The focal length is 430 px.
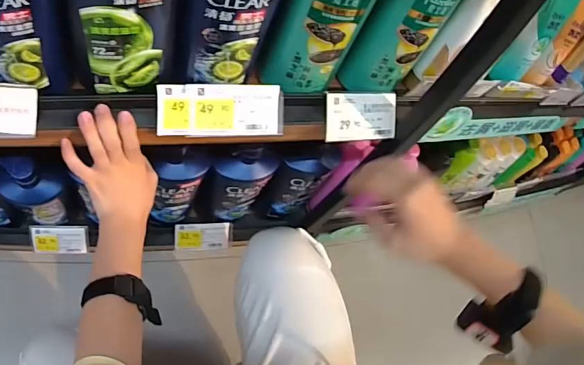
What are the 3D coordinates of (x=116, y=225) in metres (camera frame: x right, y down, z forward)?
(-0.174, 0.047, 0.404)

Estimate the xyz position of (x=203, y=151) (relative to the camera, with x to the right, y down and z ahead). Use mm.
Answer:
(-114, -40, 537)

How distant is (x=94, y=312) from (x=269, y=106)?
258mm

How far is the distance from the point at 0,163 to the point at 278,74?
0.339 metres

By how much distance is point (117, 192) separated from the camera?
40.3 cm

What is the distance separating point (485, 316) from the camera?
0.371m

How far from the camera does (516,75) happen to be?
0.526 meters

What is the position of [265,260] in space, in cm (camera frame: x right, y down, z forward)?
(-3.2, 10.2, 55.0)

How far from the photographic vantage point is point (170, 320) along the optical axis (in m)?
0.723

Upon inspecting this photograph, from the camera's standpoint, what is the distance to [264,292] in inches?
21.04

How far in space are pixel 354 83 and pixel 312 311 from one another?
0.281 meters

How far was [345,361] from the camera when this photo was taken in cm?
52.6

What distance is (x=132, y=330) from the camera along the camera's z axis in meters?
0.330

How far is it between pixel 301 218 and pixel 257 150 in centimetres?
27.7

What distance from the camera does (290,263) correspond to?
547 mm

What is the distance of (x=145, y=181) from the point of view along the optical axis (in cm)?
43.0
